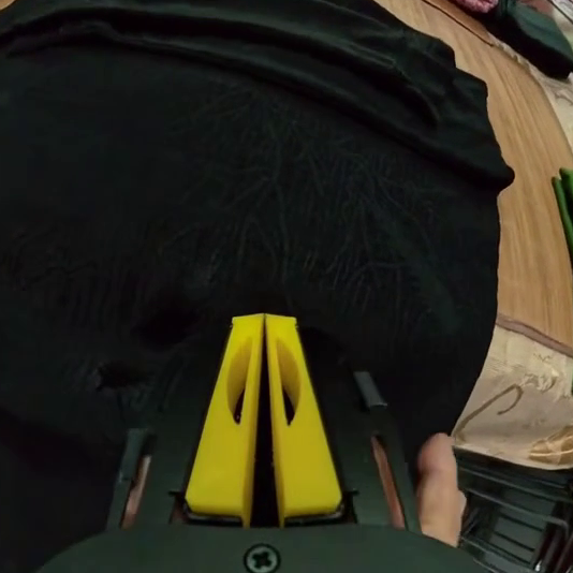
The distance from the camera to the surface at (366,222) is 9in.
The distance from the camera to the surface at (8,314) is 6in.
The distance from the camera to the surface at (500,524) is 24in.
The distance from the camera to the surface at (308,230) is 8in.
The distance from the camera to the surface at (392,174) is 10in.
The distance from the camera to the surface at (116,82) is 8in.
